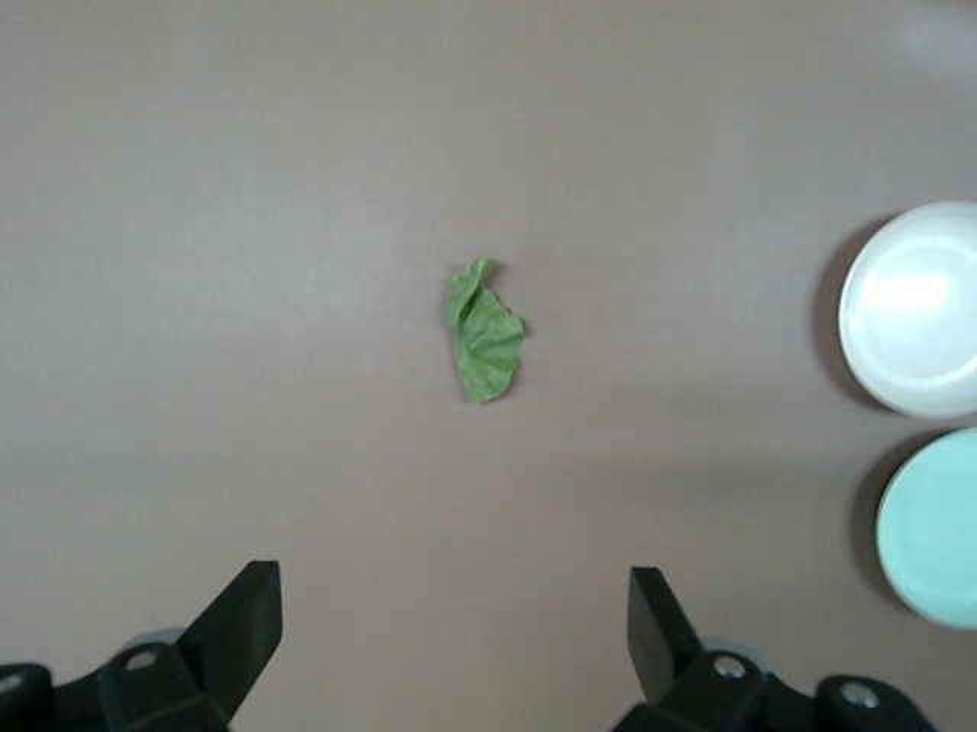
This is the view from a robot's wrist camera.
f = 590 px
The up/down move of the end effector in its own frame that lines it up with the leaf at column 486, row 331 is 66 mm up.
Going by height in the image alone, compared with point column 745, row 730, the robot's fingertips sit higher.
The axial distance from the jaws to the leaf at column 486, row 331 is 411 mm.
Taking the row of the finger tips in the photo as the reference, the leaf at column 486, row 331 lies above it.
